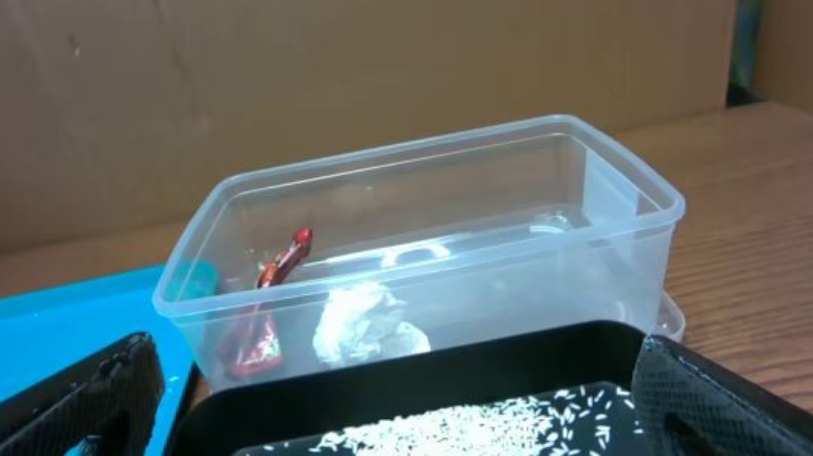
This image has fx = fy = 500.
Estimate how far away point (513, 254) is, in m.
0.279
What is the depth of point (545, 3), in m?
0.575
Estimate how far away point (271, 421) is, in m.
0.296
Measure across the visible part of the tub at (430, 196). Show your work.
True size ≈ 30.9 cm
Edge pixels: (156, 285), (684, 212)
Size in pixels = √((684 - 156)² + (285 - 212)²) = 533 px
